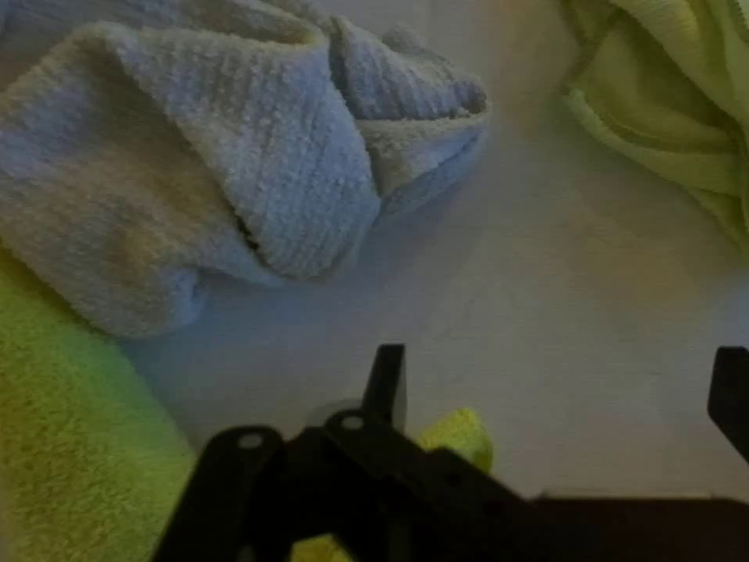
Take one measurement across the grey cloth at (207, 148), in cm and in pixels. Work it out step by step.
Physical span ≈ 13.4 cm
Opposite edges: (38, 275), (365, 31)
Apparent span = √((365 − 38)² + (275 − 31)²) = 408 px
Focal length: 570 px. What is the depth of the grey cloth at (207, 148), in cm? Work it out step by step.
Distance from the camera = focal length × physical span ÷ apparent span = 570 × 13.4 ÷ 408 = 18.7 cm
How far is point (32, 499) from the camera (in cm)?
19.2
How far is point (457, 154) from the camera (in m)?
0.217
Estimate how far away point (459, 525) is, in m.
0.081
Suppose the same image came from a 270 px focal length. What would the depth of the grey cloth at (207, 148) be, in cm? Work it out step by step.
Distance from the camera = focal length × physical span ÷ apparent span = 270 × 13.4 ÷ 408 = 8.9 cm
